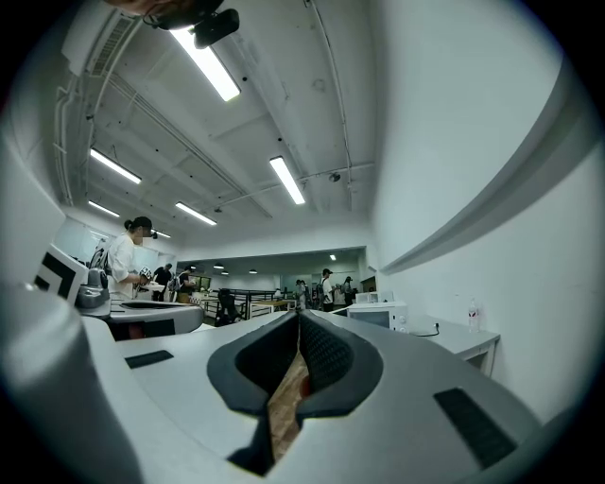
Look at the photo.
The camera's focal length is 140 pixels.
- How far does the microwave at pixel [378, 315] lie from the point of view of this shot?
Options: 158 centimetres | 87 centimetres | 48 centimetres | 287 centimetres
- 87 centimetres
- How much distance separates the camera from the point at [379, 267]?
Options: 196 centimetres | 278 centimetres
- 278 centimetres
- Estimate how far from the lens the point at [226, 247] is.
Options: 465 centimetres | 274 centimetres
- 465 centimetres
- Is the camera more than 900 centimetres away from the point at [231, 231]?
Options: Yes | No
- No
- From this vantage point, how far off is the point at [247, 301]?
Options: 383 centimetres | 1428 centimetres | 739 centimetres
- 383 centimetres
- What is the Euclidean distance between the microwave at pixel [378, 315] and the point at [286, 288]?
Options: 882 centimetres | 479 centimetres
- 479 centimetres
- In terms of depth, which comes first from the camera: the point at [253, 163] or the point at [286, 288]?
Options: the point at [253, 163] | the point at [286, 288]
- the point at [253, 163]
